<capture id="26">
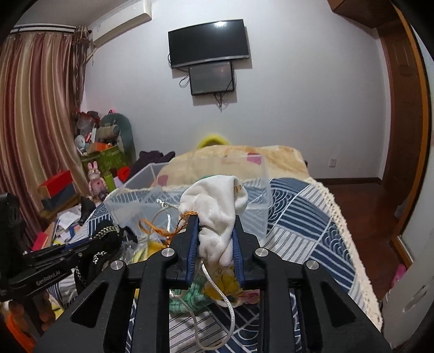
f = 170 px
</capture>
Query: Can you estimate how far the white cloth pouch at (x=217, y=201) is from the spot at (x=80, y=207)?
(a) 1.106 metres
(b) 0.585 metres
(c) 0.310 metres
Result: a
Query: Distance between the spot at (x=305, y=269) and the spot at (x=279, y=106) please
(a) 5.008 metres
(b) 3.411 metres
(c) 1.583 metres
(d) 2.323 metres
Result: c
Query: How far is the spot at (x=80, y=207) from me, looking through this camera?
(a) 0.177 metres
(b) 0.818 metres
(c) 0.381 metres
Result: b
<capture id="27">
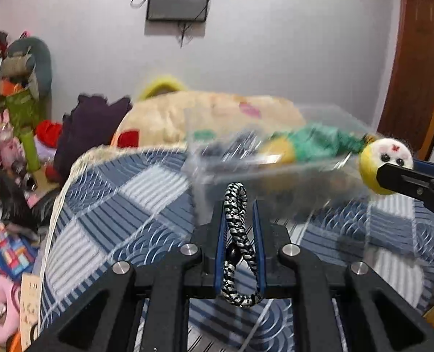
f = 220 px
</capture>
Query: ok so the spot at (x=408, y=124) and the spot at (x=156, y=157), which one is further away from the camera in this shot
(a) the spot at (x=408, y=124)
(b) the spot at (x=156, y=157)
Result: a
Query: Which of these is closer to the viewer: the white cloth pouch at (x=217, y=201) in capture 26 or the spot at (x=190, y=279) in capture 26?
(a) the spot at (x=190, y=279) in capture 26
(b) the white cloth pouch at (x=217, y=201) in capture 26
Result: a
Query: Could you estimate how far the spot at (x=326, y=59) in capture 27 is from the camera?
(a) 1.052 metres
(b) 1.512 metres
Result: b
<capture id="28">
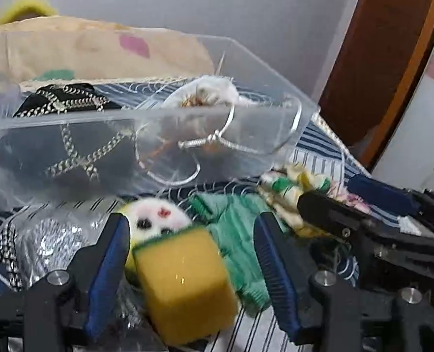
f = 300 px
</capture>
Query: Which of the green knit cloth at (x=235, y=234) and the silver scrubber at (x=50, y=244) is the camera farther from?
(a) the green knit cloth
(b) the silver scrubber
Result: a
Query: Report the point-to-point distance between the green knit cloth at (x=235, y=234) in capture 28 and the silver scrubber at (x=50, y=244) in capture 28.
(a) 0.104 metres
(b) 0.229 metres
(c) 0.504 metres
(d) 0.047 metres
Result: a
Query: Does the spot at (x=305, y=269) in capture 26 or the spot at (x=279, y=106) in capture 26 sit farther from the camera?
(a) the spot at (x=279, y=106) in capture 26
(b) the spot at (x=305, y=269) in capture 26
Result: a
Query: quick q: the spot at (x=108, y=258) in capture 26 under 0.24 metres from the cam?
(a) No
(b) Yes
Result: b
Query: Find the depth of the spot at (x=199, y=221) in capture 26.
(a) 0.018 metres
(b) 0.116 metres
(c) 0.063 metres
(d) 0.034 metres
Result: b
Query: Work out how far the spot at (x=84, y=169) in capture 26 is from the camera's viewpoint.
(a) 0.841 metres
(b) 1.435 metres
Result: b
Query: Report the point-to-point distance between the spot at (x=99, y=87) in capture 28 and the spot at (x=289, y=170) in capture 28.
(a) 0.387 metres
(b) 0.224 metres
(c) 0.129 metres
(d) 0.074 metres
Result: b
